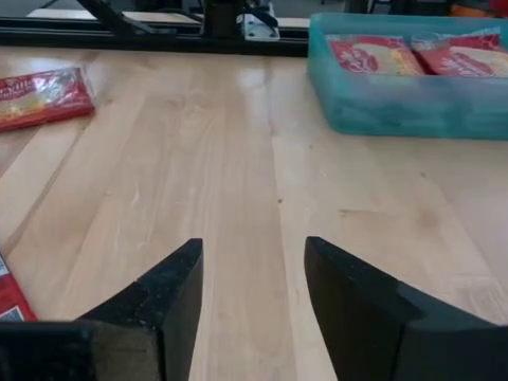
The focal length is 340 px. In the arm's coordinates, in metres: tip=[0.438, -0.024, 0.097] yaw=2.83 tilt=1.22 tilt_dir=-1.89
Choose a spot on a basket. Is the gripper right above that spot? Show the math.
Basket: pixel (430, 95)
Spot straight below the gripper: (238, 379)
Offset right in the image ≈ 0.175 m
Offset up in the image ≈ 0.212 m
Image right, in the arm's axes = (cos(yaw), sin(yaw)) = (cos(2.83), sin(2.83)) = (-0.952, 0.307)
Image up, in the arm's axes = (-sin(yaw), cos(yaw)) = (-0.307, -0.952)
Move = offset right · image right + offset up · image up = 0.175 · (-0.952, 0.307) + 0.212 · (-0.307, -0.952) = (-0.232, -0.148) m
Target = tip + move = (0.438, -0.024) + (-0.232, -0.148) = (0.206, -0.172) m
Length of the move = √((-0.232)² + (-0.148)²) = 0.275 m
Lined up (within 0.02 m)? 0.275 ≥ 0.02, so no
